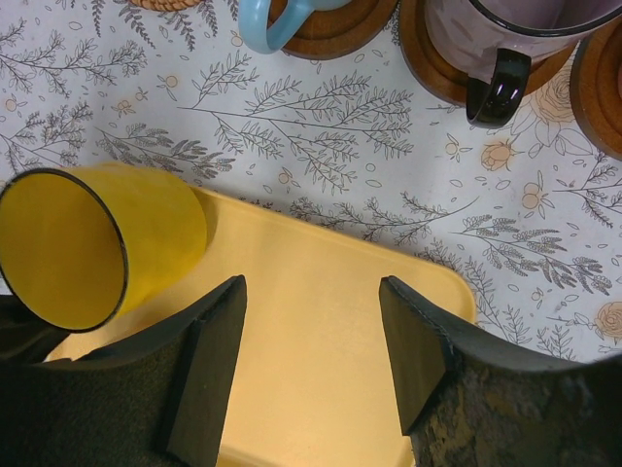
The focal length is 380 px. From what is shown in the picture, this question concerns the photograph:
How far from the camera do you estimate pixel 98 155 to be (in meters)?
0.290

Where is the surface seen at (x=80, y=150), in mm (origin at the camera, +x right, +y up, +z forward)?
(-182, 68, 292)

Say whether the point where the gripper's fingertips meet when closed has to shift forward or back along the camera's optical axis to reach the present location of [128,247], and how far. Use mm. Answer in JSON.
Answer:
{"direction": "forward", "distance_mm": 35}

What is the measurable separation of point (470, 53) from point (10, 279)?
0.275 m

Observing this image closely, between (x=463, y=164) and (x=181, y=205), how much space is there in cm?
18.7

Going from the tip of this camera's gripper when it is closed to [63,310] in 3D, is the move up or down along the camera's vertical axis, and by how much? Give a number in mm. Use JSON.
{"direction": "down", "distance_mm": 23}

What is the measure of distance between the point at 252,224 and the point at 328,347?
11.0 centimetres

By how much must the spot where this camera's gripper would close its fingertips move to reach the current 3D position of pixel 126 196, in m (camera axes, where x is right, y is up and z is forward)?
(-0.096, 0.040, 0.046)

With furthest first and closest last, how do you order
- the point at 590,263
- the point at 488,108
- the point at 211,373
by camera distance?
the point at 590,263
the point at 488,108
the point at 211,373

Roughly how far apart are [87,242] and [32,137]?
0.383ft

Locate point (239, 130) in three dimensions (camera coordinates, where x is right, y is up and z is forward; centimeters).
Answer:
(-5.4, 7.7, 27.3)

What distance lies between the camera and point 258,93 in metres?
0.267

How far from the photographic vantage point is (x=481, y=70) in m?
0.210

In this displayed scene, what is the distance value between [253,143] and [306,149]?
0.039 m

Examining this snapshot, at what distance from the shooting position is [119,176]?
20.4 centimetres

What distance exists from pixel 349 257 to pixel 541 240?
132 millimetres

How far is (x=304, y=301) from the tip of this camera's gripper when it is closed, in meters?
0.141

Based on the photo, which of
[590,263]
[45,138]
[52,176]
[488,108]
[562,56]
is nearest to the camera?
[488,108]

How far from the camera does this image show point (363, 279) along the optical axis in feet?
0.914

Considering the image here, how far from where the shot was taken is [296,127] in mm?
267

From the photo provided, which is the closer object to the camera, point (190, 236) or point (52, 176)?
point (52, 176)

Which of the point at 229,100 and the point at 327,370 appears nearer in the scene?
the point at 229,100

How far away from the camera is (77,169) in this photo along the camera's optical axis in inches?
7.62

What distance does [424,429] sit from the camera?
9.4 cm

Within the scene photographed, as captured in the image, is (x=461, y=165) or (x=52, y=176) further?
(x=461, y=165)

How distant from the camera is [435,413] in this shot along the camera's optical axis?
0.279ft

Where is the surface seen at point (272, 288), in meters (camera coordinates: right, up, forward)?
(-0.032, -0.038, 0.289)
